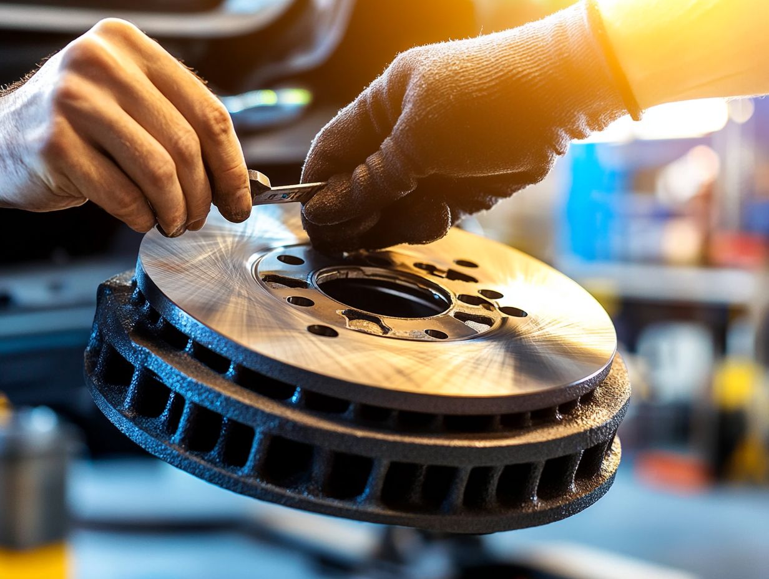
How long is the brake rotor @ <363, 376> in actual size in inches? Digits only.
12
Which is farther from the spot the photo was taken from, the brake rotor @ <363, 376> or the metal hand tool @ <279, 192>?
metal hand tool
